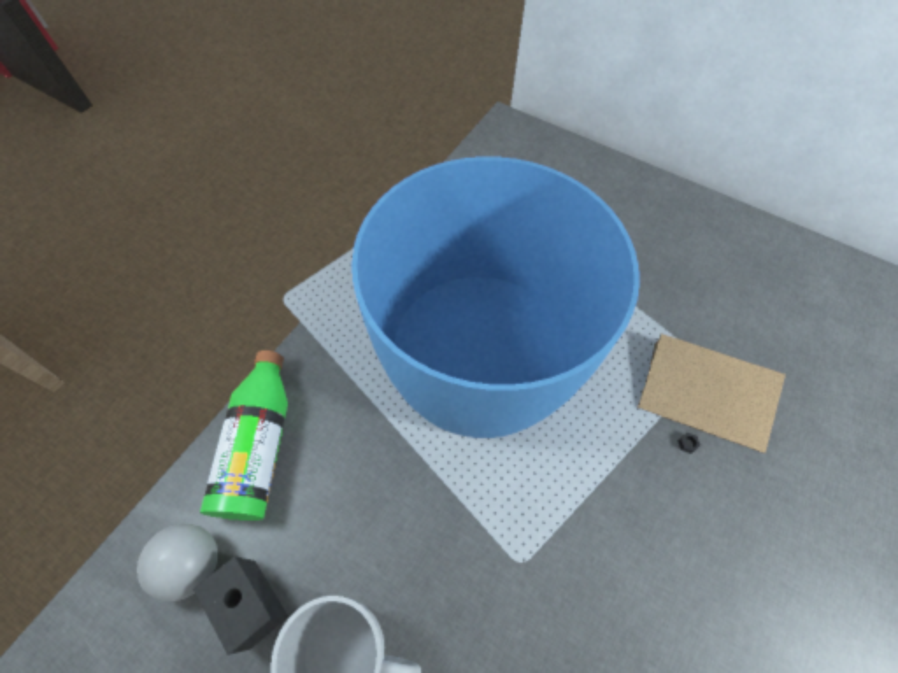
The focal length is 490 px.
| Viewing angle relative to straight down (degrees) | 28 deg |
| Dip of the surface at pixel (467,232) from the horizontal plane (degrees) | 84 deg |
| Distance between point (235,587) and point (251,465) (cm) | 11 centimeters |
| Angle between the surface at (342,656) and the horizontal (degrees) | 0 deg |
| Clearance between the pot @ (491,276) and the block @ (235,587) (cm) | 21 centimeters |
